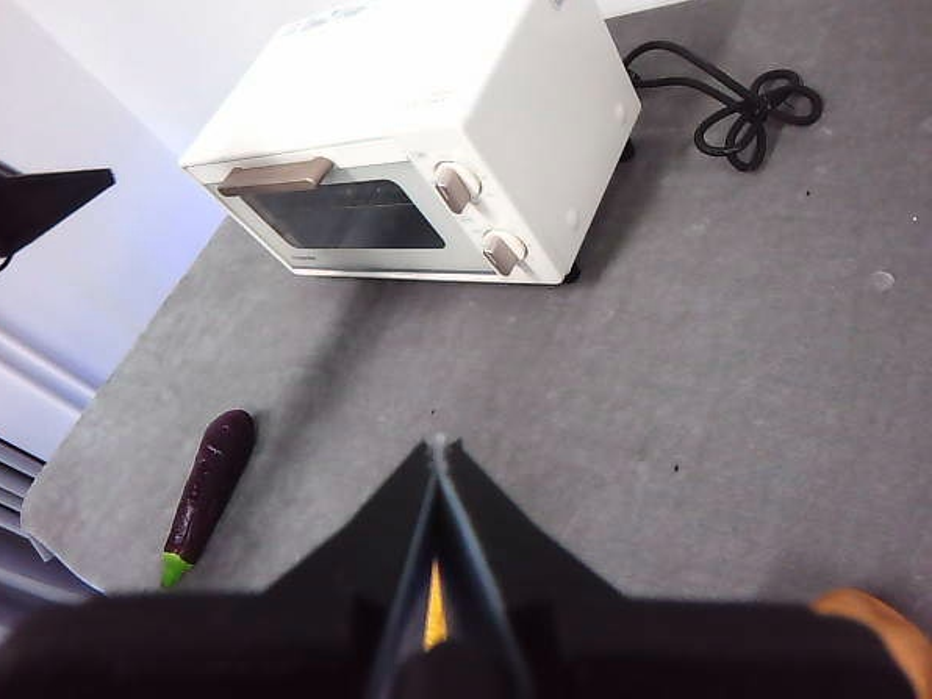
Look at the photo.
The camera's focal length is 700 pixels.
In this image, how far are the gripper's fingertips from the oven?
approx. 14.1in

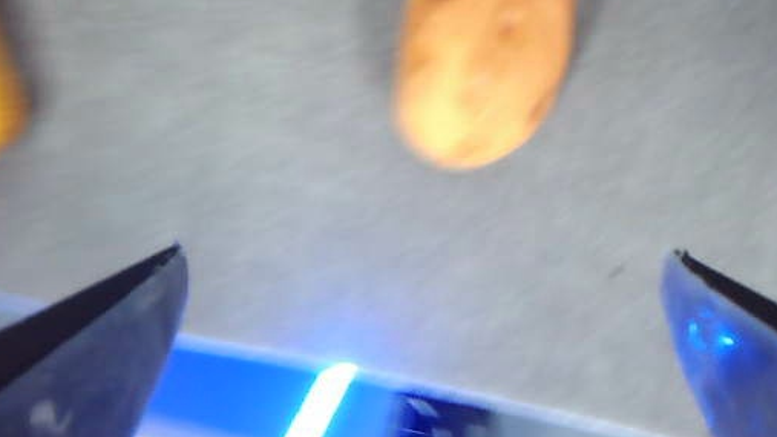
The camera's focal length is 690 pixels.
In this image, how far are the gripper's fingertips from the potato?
approx. 5.3in

